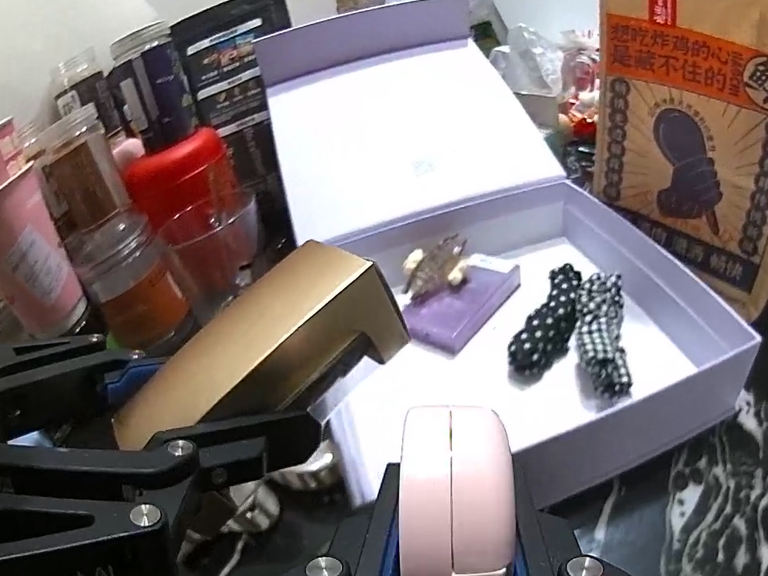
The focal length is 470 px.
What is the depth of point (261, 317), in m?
0.140
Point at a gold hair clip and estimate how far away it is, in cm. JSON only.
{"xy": [435, 261], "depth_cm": 33.2}
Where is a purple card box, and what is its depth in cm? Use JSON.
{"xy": [465, 305], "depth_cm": 32.9}
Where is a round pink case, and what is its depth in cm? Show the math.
Location: (457, 513)
Endpoints: (398, 517), (515, 517)
Size in pixels = 515 - 398 = 117 px
Actual size: about 2.1 cm
Depth = focal length * actual size / size in pixels = 470 * 2.1 / 117 = 8.4 cm
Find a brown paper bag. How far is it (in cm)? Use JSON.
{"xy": [702, 135], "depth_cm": 25.5}
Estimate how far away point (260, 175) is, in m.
0.449
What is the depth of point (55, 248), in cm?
26.6
